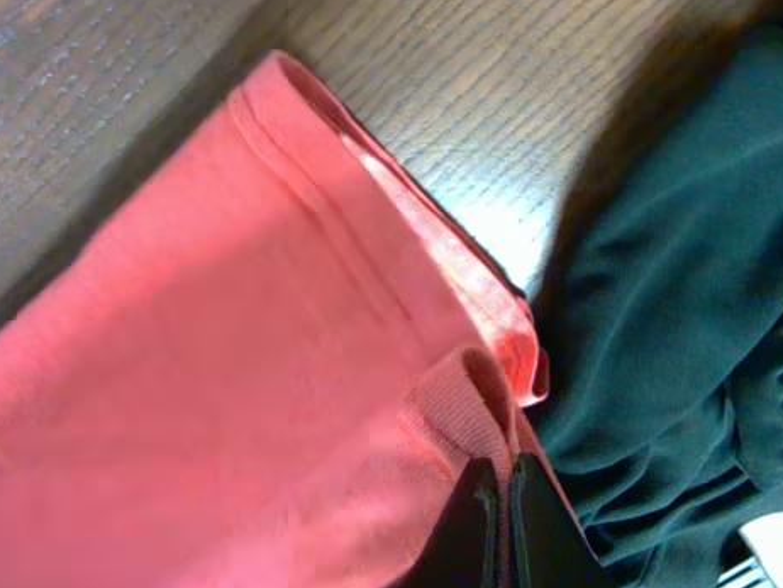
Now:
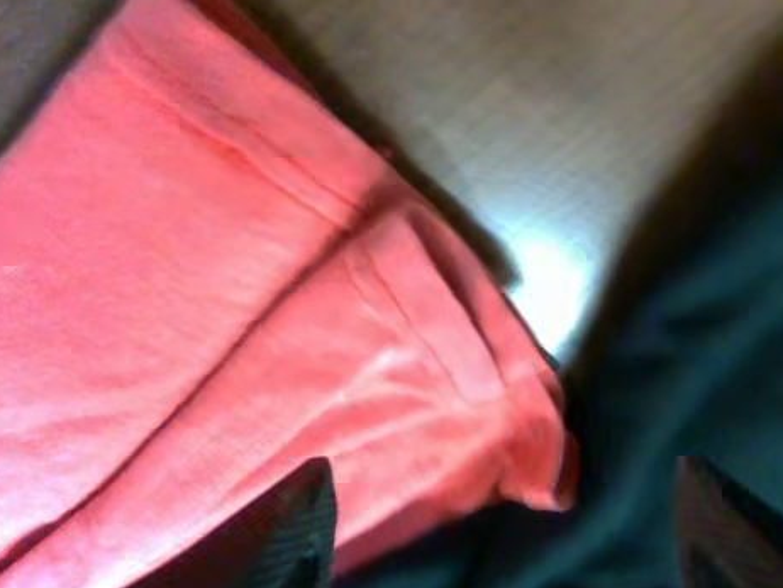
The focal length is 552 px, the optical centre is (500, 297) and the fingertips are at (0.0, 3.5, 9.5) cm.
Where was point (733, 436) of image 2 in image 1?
[663, 332]
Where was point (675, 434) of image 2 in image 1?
[619, 336]
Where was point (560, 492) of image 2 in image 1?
[537, 388]
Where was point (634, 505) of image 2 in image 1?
[593, 397]
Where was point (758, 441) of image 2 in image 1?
[683, 334]
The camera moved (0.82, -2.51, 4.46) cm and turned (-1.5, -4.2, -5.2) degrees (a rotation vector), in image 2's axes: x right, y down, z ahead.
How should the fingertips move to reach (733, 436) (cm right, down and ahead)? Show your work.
Match in image 1: (663, 332)
Lens distortion: small
Corrected for the turn = (663, 332) rotated by (1.5, 4.2, 5.2) degrees = (704, 335)
Disparity in y = 335 − 436 = -101 px
Pixels from centre = 335 − 297 = 38 px
Depth = (focal length × move down − pixels from centre × move ahead) ÷ disparity = (552 × (-2.51) − 38 × 4.46) ÷ (-101) = (-1385.52 − 169.48) ÷ (-101) = -1555 ÷ (-101) = 15.4 cm
Right of the camera = (x − centre x) × depth ÷ focal length = (733 − 500) × 15.4 ÷ 552 = 6.5 cm
Down from the camera = (y − centre y) × depth ÷ focal length = (436 − 297) × 15.4 ÷ 552 = 3.9 cm
Offset = (right, down, depth) − fingertips = (6.5, 3.9, 15.4) − (0.0, 3.5, 9.5) = (6.5, 0.4, 5.9) cm
Is that point where the fingertips would close? no
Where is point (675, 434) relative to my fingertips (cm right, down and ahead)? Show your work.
Match in image 1: (619, 336)
Lens distortion: small
Corrected for the turn = (619, 336) rotated by (1.5, 4.2, 5.2) degrees = (658, 335)
Disparity in y = 335 − 434 = -99 px
Pixels from centre = 335 − 297 = 38 px
Depth = (focal length × move down − pixels from centre × move ahead) ÷ disparity = (552 × (-2.51) − 38 × 4.46) ÷ (-99) = (-1385.52 − 169.48) ÷ (-99) = -1555 ÷ (-99) = 15.7 cm
Right of the camera = (x − centre x) × depth ÷ focal length = (675 − 500) × 15.7 ÷ 552 = 5.0 cm
Down from the camera = (y − centre y) × depth ÷ focal length = (434 − 297) × 15.7 ÷ 552 = 3.9 cm
Offset = (right, down, depth) − fingertips = (5.0, 3.9, 15.7) − (0.0, 3.5, 9.5) = (5.0, 0.4, 6.2) cm
Is that point where the fingertips would close? no
